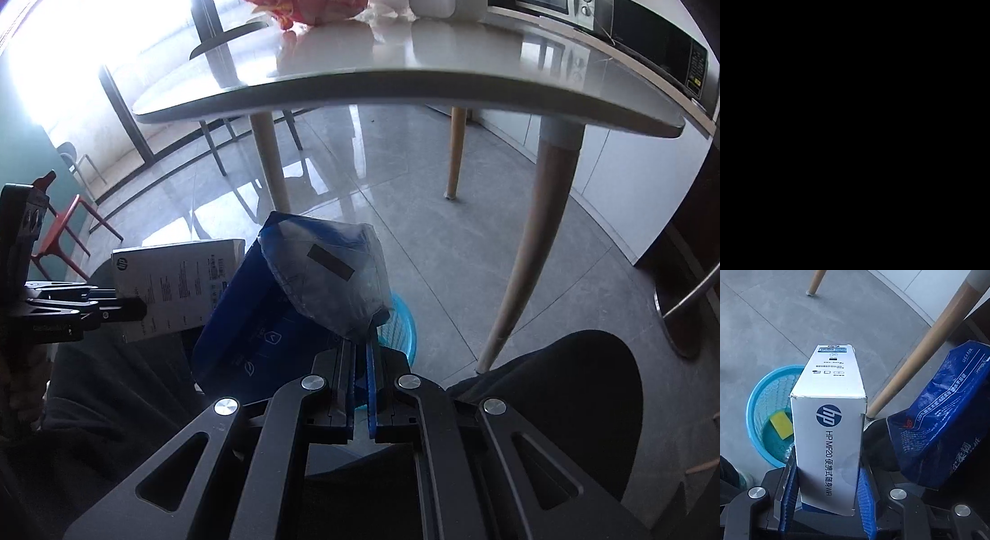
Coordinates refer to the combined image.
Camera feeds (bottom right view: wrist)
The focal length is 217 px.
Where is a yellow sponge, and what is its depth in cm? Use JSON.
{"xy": [780, 424], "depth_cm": 70.3}
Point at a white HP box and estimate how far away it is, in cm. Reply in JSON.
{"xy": [829, 428], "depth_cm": 9.1}
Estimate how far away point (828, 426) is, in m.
0.091
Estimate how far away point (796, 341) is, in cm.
87.2
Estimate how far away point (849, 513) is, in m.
0.113
